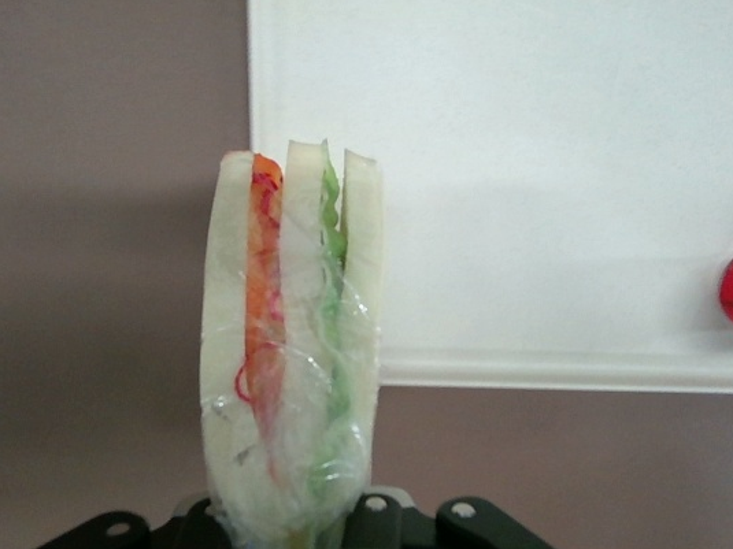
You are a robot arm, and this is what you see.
How far is the tray seen at <548, 154> from where the picture was taken? Use inches. Approx. 11.3 inches
How much distance separates the camera from the spot at pixel <122, 293>? Use inches. Approx. 12.3 inches
is the camera less than 4 inches away from the sandwich seen at <291, 345>
(Y/N) N
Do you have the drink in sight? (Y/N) N
